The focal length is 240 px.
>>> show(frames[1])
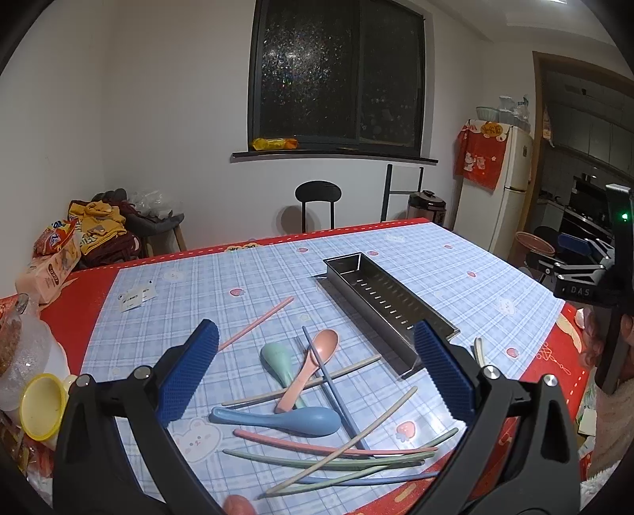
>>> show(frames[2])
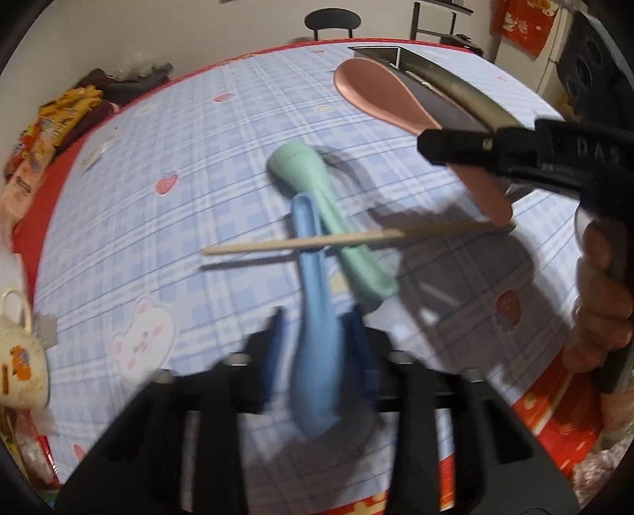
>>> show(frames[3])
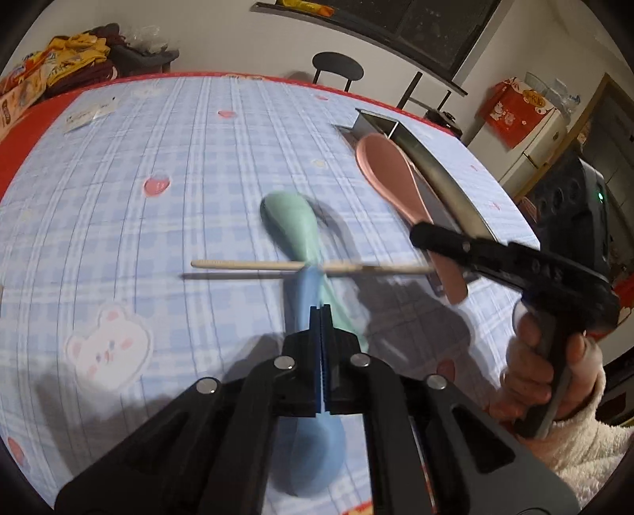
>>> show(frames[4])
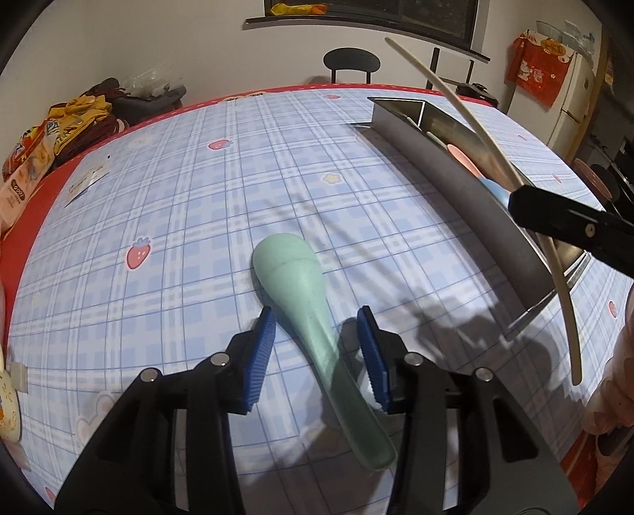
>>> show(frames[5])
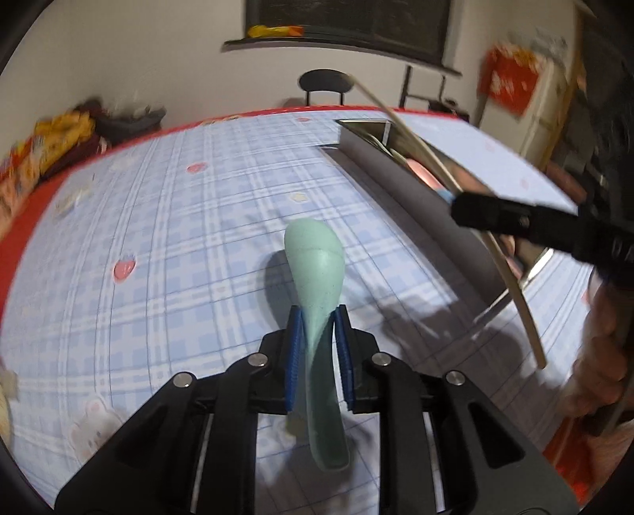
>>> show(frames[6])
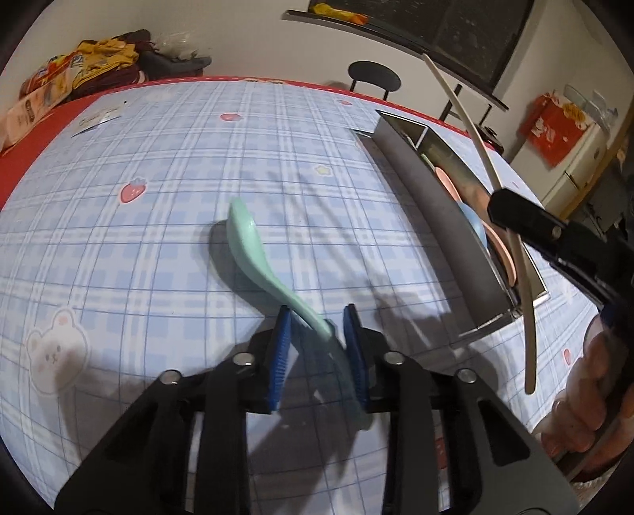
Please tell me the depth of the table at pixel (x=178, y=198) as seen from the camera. 16.1 centimeters.
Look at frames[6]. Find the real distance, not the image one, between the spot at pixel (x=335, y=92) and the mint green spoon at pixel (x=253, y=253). 43.5 centimeters.
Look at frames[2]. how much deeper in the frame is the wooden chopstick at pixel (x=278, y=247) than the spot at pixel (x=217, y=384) 7.6 centimeters.
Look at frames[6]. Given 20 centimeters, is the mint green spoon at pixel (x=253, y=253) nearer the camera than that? Yes.
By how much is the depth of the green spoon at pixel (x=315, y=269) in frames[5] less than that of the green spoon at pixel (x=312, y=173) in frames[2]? 3.2 centimeters.
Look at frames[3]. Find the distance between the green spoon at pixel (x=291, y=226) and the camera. 17.7 centimeters.
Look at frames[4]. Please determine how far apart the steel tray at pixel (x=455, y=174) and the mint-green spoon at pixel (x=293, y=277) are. 15.6 centimeters.
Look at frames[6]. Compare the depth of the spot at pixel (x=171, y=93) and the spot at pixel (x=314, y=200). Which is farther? The spot at pixel (x=171, y=93).
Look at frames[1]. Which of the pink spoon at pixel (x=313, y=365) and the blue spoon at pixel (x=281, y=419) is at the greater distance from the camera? The pink spoon.
